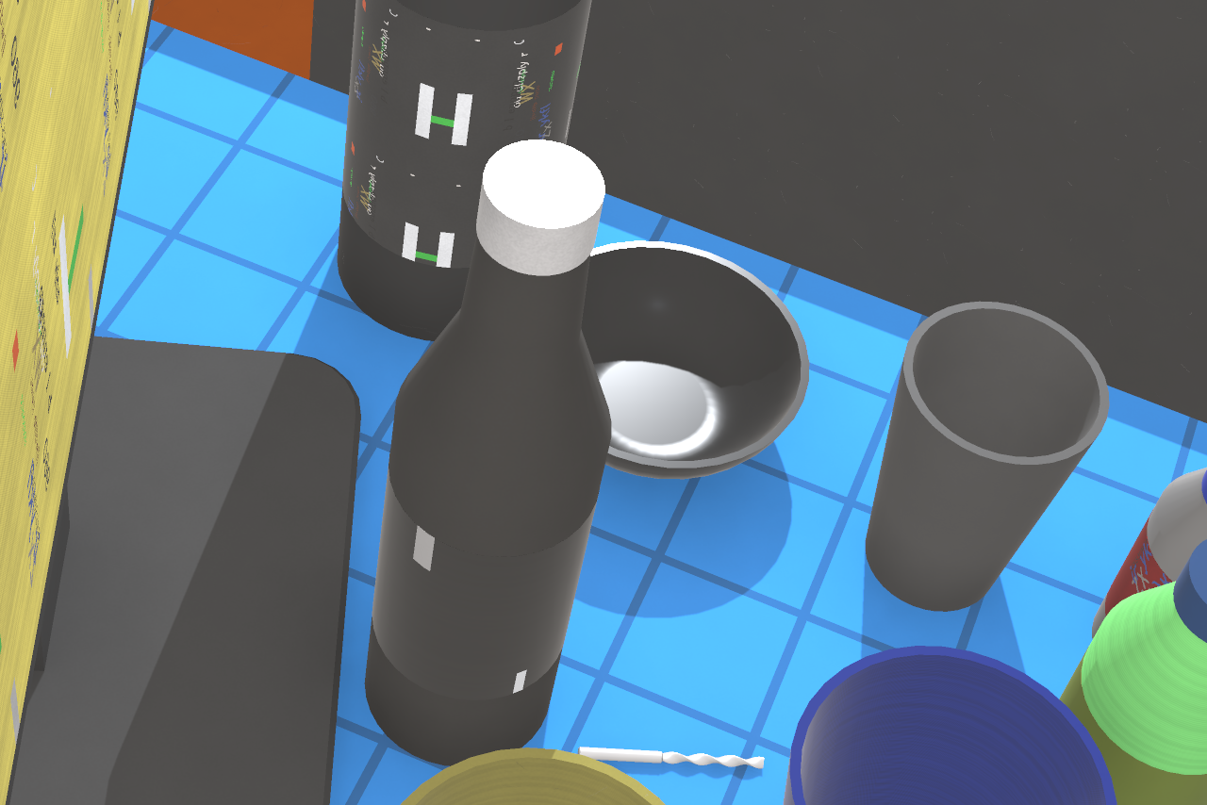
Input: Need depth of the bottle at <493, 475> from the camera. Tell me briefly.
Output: Approximately 607 mm.
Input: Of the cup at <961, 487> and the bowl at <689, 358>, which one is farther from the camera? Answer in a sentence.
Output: I'd go with the bowl.
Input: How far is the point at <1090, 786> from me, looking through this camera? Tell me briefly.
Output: Estimated at 629 mm.
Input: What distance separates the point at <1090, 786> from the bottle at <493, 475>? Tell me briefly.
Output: Straight line: 185 mm.
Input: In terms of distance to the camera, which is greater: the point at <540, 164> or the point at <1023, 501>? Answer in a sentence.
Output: The point at <1023, 501> is more distant.
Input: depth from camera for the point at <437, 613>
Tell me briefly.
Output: Around 656 mm.
